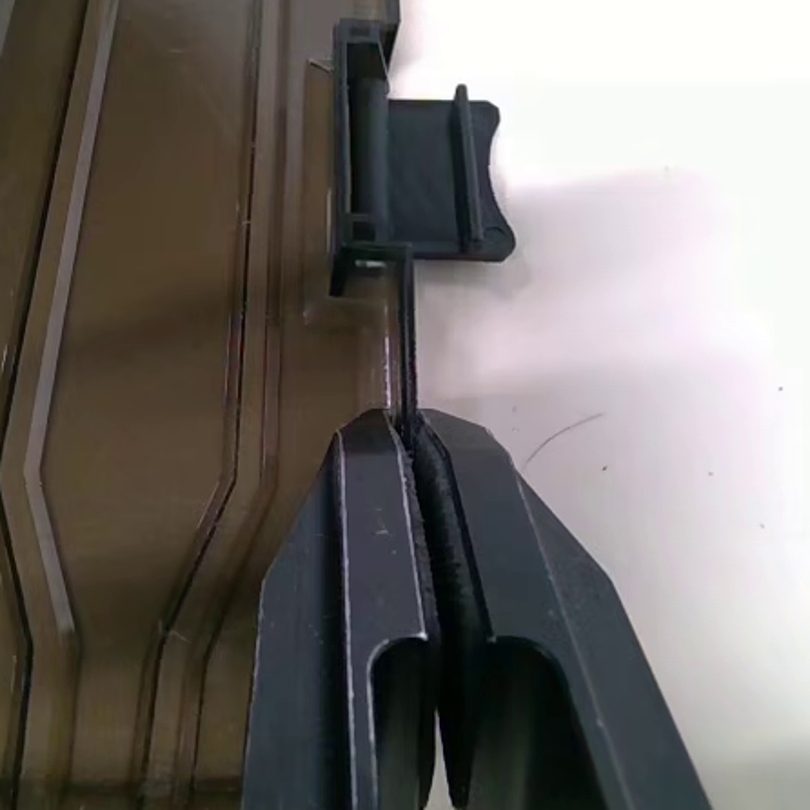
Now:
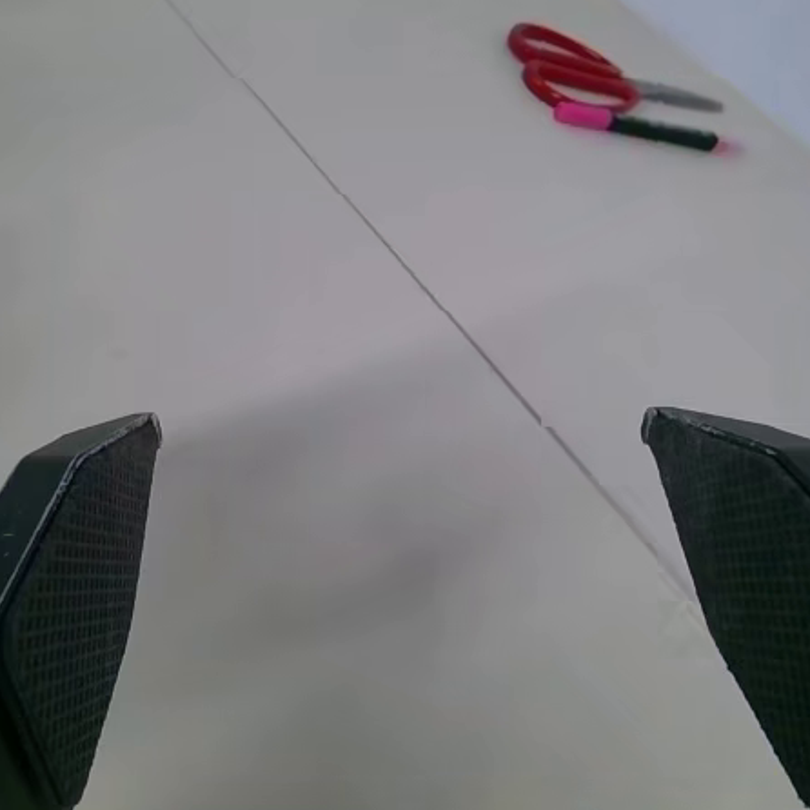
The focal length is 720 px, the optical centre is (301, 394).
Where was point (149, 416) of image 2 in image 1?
on the gripper
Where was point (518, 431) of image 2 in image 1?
out of view
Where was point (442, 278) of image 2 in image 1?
out of view
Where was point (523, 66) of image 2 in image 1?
out of view
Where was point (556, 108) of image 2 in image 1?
out of view
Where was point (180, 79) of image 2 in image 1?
out of view
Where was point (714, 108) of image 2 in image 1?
out of view
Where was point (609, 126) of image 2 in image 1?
out of view
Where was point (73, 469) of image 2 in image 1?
on the gripper
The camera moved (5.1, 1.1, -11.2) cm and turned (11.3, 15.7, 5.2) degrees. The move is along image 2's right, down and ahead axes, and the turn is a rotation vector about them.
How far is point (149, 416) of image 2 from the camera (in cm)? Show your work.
In image 1: it moves with the camera, so can't triangulate
Depth ≈ 9.9 cm
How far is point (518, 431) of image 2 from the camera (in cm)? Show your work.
In image 1: out of view, so can't triangulate
Depth ≈ 27.3 cm
